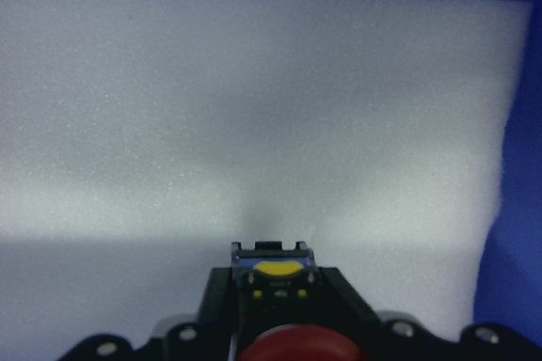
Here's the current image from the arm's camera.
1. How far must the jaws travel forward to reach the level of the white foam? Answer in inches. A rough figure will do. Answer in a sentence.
It's 1 inch.
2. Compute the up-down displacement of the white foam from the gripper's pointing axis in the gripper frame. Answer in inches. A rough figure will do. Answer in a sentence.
Jog 2 inches up.
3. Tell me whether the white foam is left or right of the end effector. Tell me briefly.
Left, no doubt.
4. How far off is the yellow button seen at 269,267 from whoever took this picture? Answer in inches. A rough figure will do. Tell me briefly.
Approximately 6 inches.
